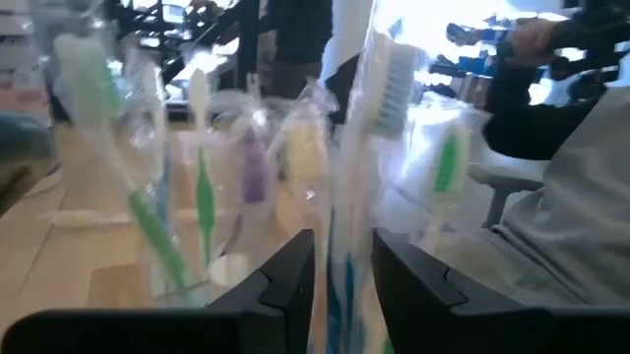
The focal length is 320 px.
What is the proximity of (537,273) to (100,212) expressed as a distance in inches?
29.05

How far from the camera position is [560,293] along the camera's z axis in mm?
579

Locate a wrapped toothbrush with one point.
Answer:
(344,197)

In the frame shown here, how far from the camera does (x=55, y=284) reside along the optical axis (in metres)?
0.24

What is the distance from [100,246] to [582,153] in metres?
0.82

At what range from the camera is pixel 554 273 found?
1.967 ft

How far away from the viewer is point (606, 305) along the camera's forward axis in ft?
1.76

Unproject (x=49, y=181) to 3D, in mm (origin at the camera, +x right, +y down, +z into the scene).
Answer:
(-299, 2, 353)

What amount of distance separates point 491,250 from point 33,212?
0.81 metres

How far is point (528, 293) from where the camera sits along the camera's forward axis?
591mm

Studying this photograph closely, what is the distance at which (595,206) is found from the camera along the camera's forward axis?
1.905ft

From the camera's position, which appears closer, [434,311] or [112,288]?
[434,311]

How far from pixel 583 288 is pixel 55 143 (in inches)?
32.61

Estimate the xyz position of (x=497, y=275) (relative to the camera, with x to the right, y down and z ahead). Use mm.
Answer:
(365, 194, 640)

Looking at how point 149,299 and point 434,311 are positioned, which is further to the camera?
point 149,299

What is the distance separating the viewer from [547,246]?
24.57 inches

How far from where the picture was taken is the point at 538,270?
2.047 feet

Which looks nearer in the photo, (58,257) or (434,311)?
(434,311)
